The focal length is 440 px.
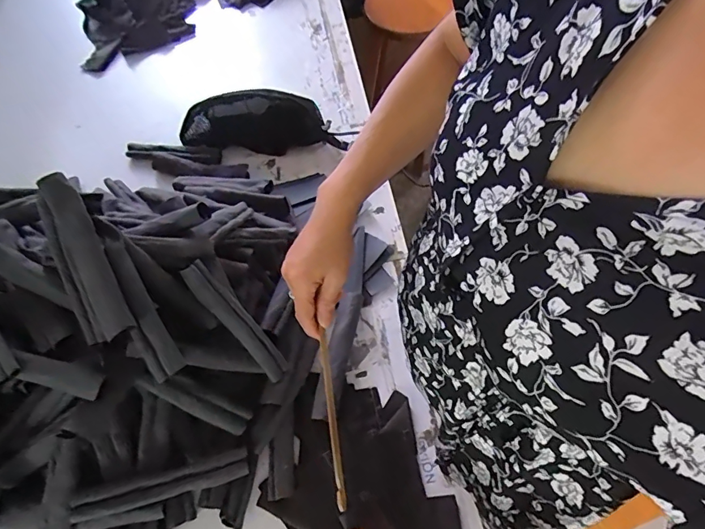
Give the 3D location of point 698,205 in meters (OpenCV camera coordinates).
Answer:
(0.133, -0.023, 0.170)

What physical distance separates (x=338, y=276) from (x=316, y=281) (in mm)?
25

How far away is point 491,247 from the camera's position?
0.869 ft

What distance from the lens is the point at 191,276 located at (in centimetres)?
51.4

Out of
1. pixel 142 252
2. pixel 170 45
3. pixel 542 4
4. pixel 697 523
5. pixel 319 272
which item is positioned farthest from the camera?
pixel 170 45

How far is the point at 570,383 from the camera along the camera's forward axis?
230mm

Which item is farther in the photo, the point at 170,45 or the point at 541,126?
the point at 170,45

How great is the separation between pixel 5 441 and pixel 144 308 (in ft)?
0.916

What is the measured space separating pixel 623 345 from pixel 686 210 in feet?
0.224

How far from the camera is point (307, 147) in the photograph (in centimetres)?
87.1

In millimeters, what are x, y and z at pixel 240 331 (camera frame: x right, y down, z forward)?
(-143, 85, 564)

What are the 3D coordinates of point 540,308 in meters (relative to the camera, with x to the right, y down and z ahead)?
(0.103, 0.024, 0.242)

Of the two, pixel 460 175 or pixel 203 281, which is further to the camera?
pixel 203 281

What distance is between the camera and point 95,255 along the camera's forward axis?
47.8cm

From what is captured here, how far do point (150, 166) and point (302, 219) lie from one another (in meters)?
0.347

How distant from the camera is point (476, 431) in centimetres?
41.2

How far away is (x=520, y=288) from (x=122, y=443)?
0.493m

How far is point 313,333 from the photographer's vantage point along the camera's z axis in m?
0.485

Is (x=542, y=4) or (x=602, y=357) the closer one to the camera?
(x=602, y=357)

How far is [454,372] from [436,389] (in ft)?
0.160

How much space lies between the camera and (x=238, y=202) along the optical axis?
0.717 meters

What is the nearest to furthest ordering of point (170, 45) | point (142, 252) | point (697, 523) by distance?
1. point (697, 523)
2. point (142, 252)
3. point (170, 45)

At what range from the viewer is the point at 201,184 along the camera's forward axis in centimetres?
77.4
